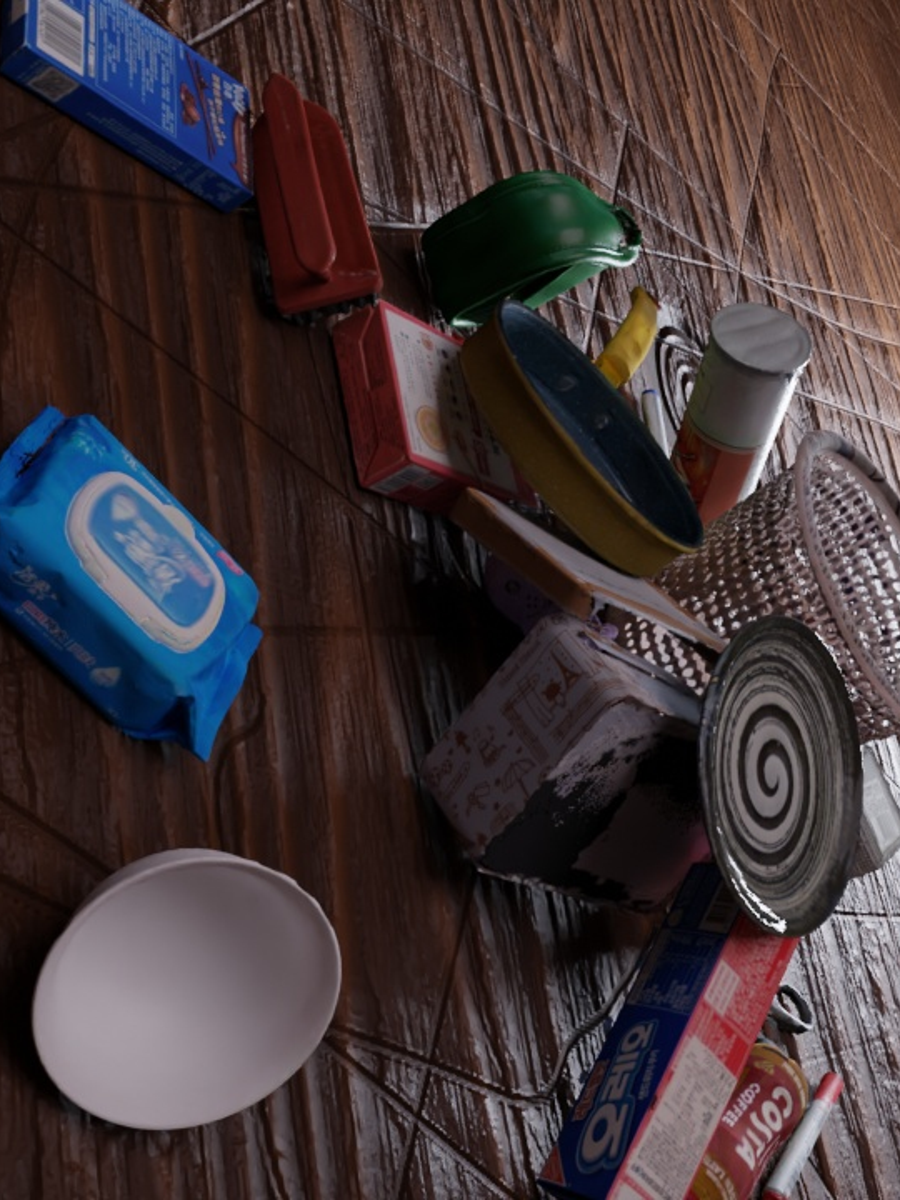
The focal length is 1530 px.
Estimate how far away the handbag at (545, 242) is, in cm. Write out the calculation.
Opposite edges: (432, 302), (628, 214)
Actual size across the line of sight ≈ 14.8 cm
Size in the image = √((628 - 432)² + (302 - 214)²) = 215 px
Depth = focal length · actual size / size in the image = 1530 · 14.8 / 215 = 105.3 cm
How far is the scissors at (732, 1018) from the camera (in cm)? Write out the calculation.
Opposite edges: (744, 916), (667, 1098)
Actual size across the line of sight ≈ 13.3 cm
Size in the image = √((744 - 667)² + (1098 - 916)²) = 198 px
Depth = focal length · actual size / size in the image = 1530 · 13.3 / 198 = 102.8 cm
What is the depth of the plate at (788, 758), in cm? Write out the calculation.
Opposite edges: (768, 616), (791, 938)
Actual size across the line of sight ≈ 17.9 cm
Size in the image = √((791 - 768)² + (938 - 616)²) = 323 px
Depth = focal length · actual size / size in the image = 1530 · 17.9 / 323 = 84.8 cm
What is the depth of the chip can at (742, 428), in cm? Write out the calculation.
Opposite edges: (774, 308), (703, 524)
Actual size across the line of sight ≈ 16.5 cm
Size in the image = √((774 - 703)² + (524 - 308)²) = 227 px
Depth = focal length · actual size / size in the image = 1530 · 16.5 / 227 = 111.2 cm
